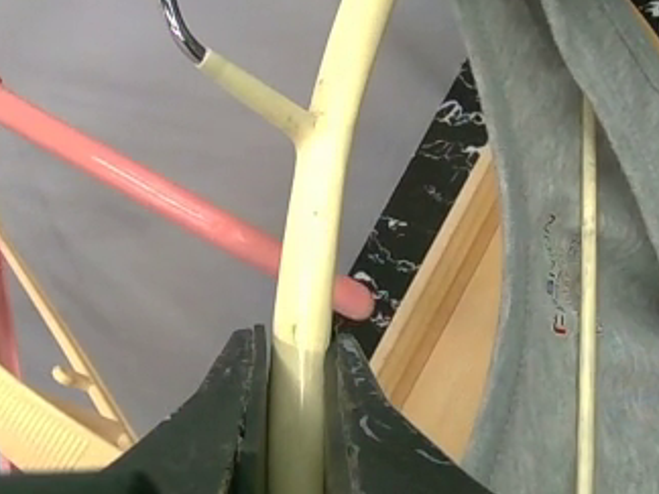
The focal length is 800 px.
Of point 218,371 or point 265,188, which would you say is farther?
point 265,188

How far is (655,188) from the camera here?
0.780ft

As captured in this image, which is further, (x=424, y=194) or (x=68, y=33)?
(x=424, y=194)

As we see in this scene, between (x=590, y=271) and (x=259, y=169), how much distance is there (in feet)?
1.755

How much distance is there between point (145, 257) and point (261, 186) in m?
0.129

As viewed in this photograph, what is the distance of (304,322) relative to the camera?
134 millimetres

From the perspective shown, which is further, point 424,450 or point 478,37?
point 478,37

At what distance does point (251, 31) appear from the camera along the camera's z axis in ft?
2.321

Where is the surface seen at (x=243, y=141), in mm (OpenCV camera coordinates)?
(-80, -97, 729)

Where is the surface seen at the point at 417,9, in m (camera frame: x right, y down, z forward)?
(0.090, -0.243, 0.811)

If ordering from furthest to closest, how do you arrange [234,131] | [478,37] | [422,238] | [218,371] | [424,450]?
[422,238]
[234,131]
[478,37]
[218,371]
[424,450]

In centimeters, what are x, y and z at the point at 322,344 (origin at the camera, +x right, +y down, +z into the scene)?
(-0.1, 1.6, 13.3)

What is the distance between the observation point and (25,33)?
0.601 meters

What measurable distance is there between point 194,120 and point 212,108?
0.020m

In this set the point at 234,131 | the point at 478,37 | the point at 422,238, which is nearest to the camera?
the point at 478,37

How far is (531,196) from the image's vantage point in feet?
0.755

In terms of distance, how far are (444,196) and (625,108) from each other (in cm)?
55.6

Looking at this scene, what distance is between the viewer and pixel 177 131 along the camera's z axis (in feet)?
2.264

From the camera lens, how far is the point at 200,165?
71.0cm

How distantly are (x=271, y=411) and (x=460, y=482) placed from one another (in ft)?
0.164

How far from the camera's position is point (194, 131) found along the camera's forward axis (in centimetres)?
69.9

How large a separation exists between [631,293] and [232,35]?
0.526 m

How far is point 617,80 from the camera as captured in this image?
0.750 ft
